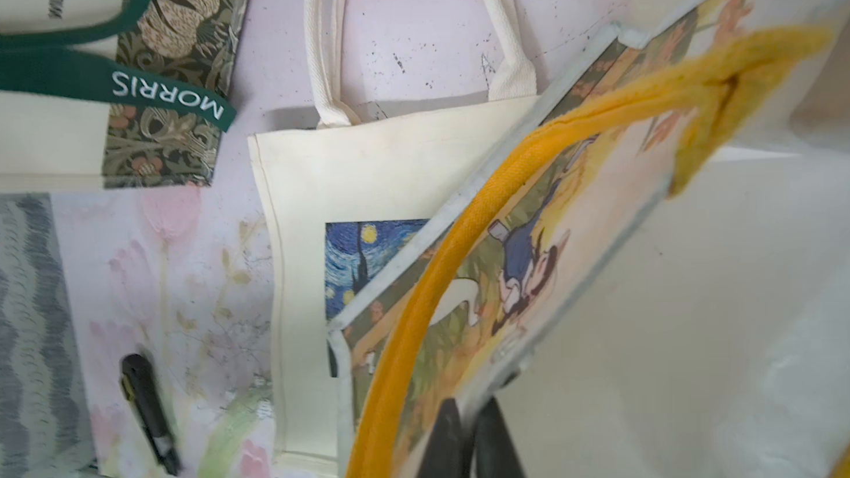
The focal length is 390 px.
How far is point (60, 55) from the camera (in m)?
0.299
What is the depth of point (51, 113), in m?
0.312
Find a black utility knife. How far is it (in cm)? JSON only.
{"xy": [148, 411], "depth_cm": 49.6}
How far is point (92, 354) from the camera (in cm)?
55.5
